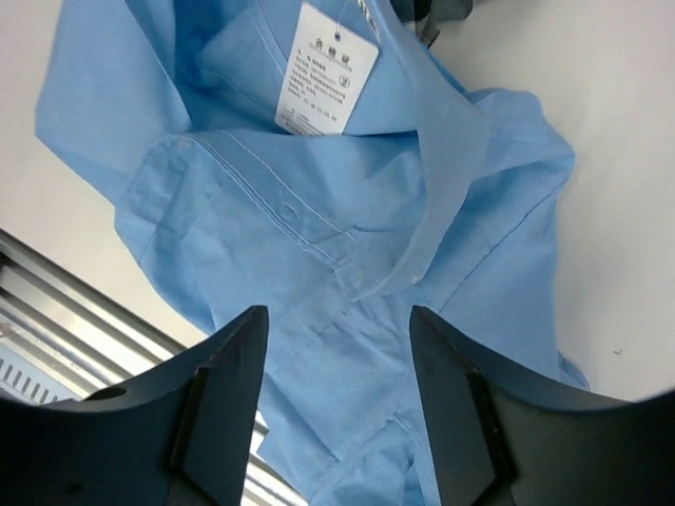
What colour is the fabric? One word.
Blue

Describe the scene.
A crumpled blue garment with stitched seams and a printed paper tag lies on a pale surface. Two dark gripper fingers reach in from the bottom of the view. Metallic rails run along the lower left.

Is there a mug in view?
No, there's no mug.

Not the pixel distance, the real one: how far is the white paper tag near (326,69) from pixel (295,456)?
0.238m

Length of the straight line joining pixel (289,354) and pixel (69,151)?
0.227m

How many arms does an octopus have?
Eight arms.

